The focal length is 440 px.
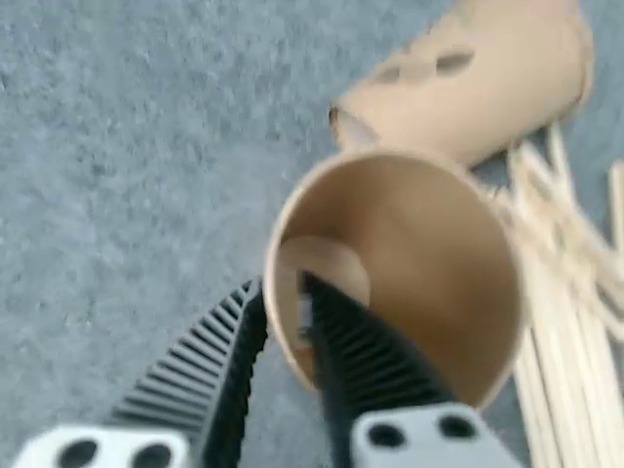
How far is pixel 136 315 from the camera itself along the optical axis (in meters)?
0.177

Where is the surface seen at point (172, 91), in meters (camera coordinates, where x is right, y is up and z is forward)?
(-0.058, 0.061, 0.194)

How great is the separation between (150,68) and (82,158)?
0.159ft

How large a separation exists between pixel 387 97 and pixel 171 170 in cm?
9.5

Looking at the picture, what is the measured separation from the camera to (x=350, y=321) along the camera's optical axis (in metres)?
0.107

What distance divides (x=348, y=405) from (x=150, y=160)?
0.144 metres

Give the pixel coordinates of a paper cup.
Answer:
[409, 282]

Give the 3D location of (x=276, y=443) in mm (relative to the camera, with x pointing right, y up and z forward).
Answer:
(-12, -88, 184)

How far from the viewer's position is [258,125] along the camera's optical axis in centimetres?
19.8

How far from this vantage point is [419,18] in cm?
21.2

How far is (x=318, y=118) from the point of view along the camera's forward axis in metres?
0.200

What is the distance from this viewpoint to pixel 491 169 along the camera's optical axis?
0.708ft

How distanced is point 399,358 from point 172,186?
13.1 cm

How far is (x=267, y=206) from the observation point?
0.192m

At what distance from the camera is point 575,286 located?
0.668ft
